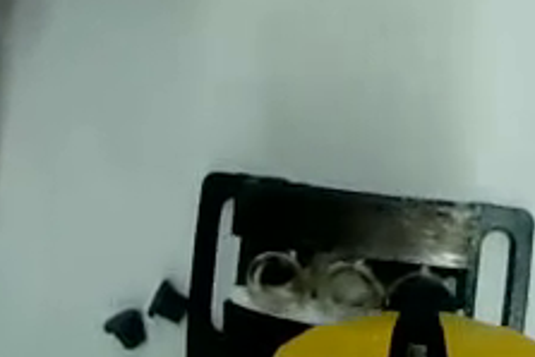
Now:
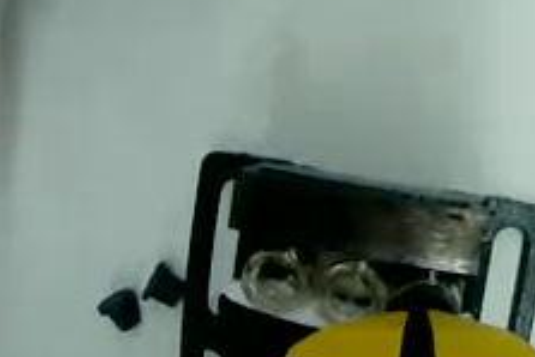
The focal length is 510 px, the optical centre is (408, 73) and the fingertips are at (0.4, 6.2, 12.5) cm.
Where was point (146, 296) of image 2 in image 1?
[151, 313]
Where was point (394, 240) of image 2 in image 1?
[388, 239]
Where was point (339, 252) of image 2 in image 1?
[336, 253]
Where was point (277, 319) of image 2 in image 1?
[279, 317]
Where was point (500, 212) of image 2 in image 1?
[485, 217]
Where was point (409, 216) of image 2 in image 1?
[400, 217]
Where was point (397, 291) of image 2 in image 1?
[391, 286]
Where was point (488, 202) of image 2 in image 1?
[473, 207]
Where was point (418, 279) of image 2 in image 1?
[411, 272]
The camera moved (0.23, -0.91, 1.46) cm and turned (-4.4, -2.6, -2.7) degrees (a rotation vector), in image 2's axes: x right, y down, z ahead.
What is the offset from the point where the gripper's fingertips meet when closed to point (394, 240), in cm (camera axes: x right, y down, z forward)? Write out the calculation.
In image 1: (388, 239)
Lens distortion: small
Corrected for the turn = (388, 239) rotated by (4.4, 2.6, 2.7) degrees = (405, 196)
Parallax in y = 196 - 240 = -44 px
Pixels from centre = 196 - 73 = 123 px
Depth = (focal length × move down - pixels from centre × move ahead) / parallax = (510 × (-0.91) - 123 × 1.46) / (-44) = (-464.1 - 179.58) / (-44) = -643.68 / (-44) = 14.6 cm
Right of the camera ≈ -0.4 cm
Down from the camera ≈ 5.0 cm
Offset = (right, down, depth) - fingertips = (-0.4, 5.0, 14.6) - (0.4, 6.2, 12.5) = (-0.8, -1.2, 2.1) cm
Would closing now pinch that exact spot? no
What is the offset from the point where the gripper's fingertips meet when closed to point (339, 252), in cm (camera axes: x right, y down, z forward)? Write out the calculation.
In image 1: (336, 253)
Lens distortion: small
Corrected for the turn = (336, 253) rotated by (4.4, 2.6, 2.7) degrees = (354, 206)
Parallax in y = 206 - 252 = -46 px
Pixels from centre = 206 - 73 = 133 px
Depth = (focal length × move down - pixels from centre × move ahead) / parallax = (510 × (-0.91) - 133 × 1.46) / (-46) = (-464.1 - 194.18) / (-46) = -658.28 / (-46) = 14.3 cm
Right of the camera ≈ -2.0 cm
Down from the camera ≈ 5.3 cm
Offset = (right, down, depth) - fingertips = (-2.0, 5.3, 14.3) - (0.4, 6.2, 12.5) = (-2.4, -0.9, 1.8) cm
Would closing now pinch that exact spot? no
